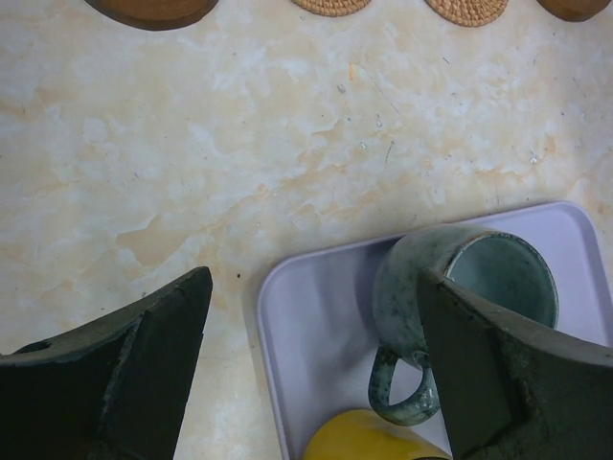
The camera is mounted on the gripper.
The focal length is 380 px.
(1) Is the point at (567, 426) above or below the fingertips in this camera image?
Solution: below
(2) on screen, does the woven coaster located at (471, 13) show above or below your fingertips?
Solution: above
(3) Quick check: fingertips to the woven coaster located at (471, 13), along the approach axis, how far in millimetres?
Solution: ~278 millimetres
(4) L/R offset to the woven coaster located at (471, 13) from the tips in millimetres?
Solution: right: 138 millimetres
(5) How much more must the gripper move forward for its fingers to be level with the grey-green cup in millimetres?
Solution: ~61 millimetres
